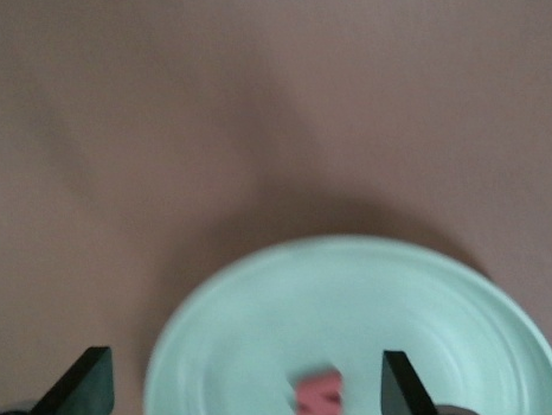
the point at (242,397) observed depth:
0.24 m
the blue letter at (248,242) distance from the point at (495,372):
Not in frame
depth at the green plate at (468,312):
0.21 m
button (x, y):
Can't see any button
